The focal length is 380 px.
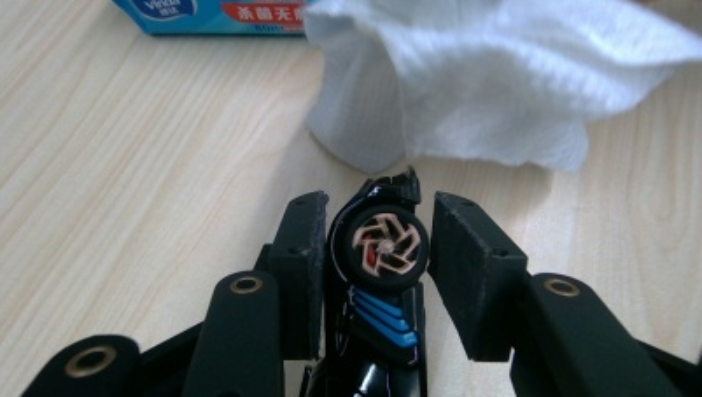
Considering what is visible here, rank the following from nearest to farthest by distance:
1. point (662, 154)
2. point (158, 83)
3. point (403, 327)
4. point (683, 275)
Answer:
point (403, 327), point (683, 275), point (662, 154), point (158, 83)

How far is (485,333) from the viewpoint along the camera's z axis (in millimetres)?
74

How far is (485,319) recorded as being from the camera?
7.3 cm

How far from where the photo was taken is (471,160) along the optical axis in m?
0.18

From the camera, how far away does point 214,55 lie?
212 millimetres

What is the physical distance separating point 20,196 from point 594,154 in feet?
0.90

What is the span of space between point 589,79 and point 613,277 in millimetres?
91

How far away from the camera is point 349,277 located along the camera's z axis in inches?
3.39

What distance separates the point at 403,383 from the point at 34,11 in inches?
11.95

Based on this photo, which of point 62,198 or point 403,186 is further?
point 62,198

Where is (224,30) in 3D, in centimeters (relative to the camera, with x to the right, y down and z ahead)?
(-6.9, -9.2, 20.6)

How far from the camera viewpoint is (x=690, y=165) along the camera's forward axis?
172 mm

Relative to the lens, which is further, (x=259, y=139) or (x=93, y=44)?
(x=93, y=44)

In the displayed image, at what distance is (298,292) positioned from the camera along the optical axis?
0.236 ft

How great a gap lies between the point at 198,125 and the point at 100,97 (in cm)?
6.2

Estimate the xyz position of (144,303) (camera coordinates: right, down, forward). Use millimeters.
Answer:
(-87, 44, 158)

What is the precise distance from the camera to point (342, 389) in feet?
0.27
